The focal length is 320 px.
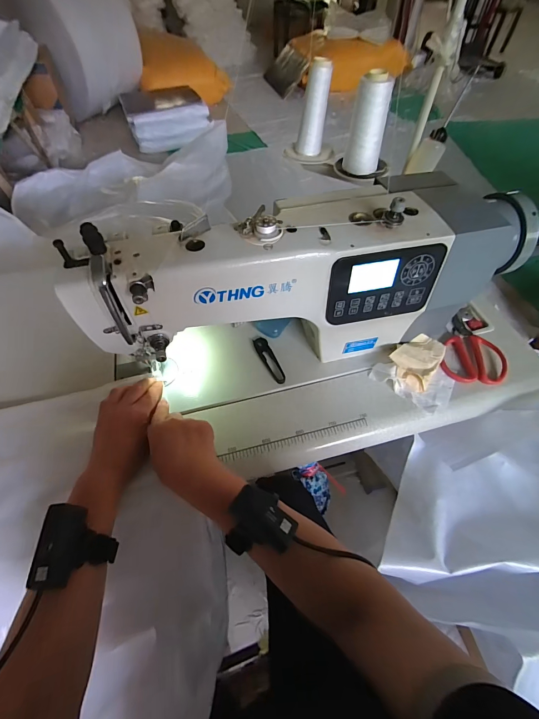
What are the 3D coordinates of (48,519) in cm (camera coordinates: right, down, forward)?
(-21.7, 15.8, 32.0)

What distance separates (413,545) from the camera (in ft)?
1.745

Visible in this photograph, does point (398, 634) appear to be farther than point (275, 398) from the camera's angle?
No

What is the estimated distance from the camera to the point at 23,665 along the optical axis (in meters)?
0.268

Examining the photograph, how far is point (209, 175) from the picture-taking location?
1622 mm

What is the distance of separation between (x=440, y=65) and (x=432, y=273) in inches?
16.08

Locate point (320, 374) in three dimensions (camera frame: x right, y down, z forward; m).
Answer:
(0.087, 0.025, 0.553)

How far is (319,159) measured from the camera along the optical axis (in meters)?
0.761

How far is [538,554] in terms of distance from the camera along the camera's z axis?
59.2 cm

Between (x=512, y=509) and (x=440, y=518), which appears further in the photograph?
(x=512, y=509)

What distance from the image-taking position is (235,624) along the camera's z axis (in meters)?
0.952

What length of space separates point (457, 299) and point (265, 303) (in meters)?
0.338

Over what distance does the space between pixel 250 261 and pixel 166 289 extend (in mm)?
99

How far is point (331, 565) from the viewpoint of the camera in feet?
1.080

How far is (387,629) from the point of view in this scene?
28.3 centimetres

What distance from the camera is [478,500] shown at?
65.4 centimetres

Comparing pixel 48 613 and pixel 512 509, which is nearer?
pixel 48 613

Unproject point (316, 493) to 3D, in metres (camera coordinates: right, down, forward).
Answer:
(0.096, 0.273, 0.663)

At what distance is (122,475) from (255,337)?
0.982 feet

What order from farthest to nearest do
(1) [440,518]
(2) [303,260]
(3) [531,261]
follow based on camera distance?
(3) [531,261] → (1) [440,518] → (2) [303,260]

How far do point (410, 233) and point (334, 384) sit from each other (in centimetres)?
24.8

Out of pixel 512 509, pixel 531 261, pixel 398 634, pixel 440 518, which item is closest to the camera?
pixel 398 634

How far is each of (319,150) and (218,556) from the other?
0.847m
